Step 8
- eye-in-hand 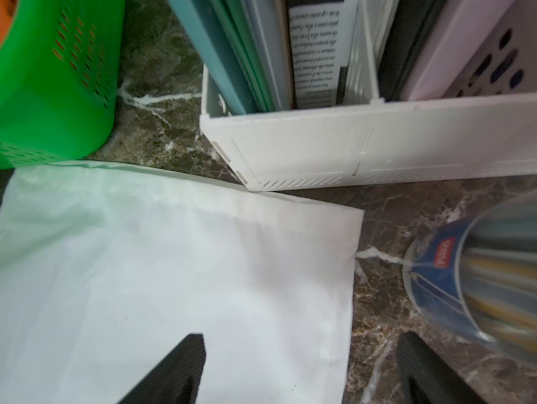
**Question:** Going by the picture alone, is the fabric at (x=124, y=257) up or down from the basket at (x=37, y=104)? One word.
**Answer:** Down

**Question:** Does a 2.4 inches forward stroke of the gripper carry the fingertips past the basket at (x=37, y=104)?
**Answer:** Nope

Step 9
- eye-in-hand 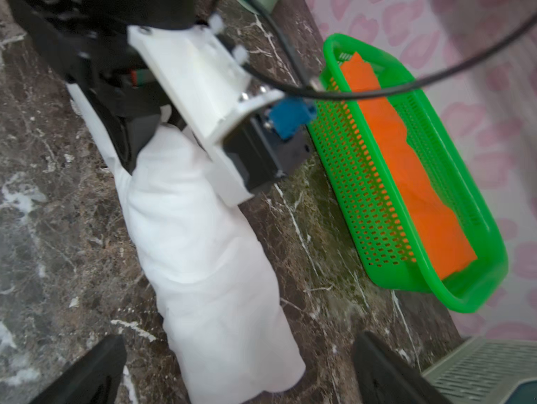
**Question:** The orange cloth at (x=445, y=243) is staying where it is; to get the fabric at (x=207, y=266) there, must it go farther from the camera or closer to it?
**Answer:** Farther

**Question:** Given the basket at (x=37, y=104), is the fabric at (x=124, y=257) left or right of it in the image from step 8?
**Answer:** Right

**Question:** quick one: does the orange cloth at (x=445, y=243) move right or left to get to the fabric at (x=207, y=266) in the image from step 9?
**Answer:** Left

